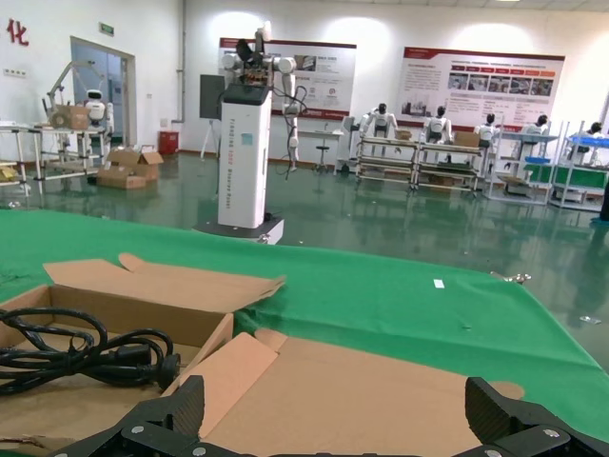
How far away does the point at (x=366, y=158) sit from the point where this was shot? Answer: approximately 587.3 centimeters
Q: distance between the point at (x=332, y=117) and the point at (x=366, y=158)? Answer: approximately 101.9 centimeters
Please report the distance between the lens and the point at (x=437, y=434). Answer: approximately 34.5 centimeters
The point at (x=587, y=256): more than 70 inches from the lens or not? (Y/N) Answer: Y
